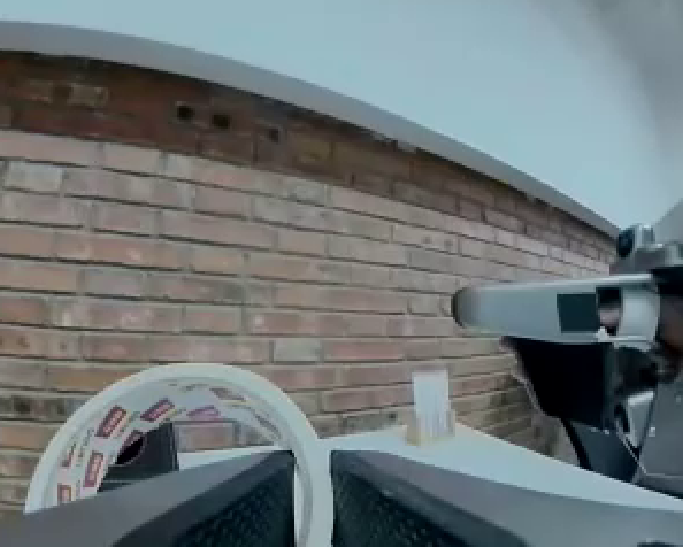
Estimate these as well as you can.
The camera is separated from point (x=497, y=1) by 108 cm.
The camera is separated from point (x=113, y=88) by 59 cm.
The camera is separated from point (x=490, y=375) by 111 cm.
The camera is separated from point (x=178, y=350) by 63 cm.
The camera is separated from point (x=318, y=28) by 67 cm.
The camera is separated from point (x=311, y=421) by 77 cm.
